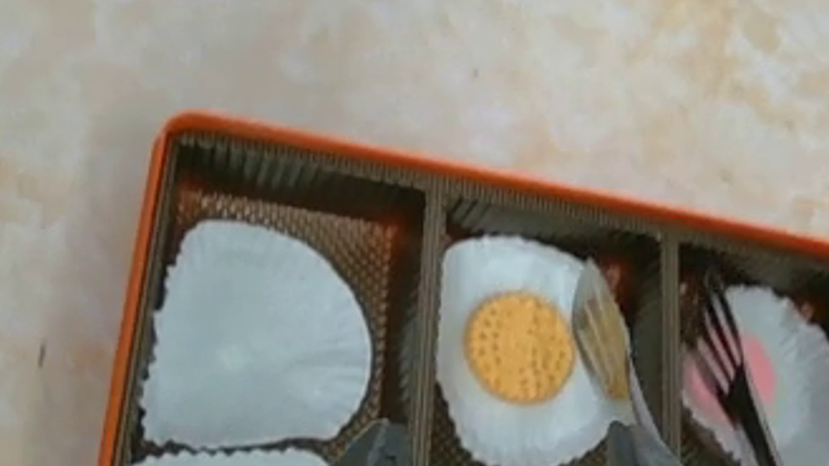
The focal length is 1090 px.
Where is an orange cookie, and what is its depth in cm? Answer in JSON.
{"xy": [517, 346], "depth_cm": 45.9}
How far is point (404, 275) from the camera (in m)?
0.440
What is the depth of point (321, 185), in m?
0.431
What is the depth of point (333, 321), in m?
0.438
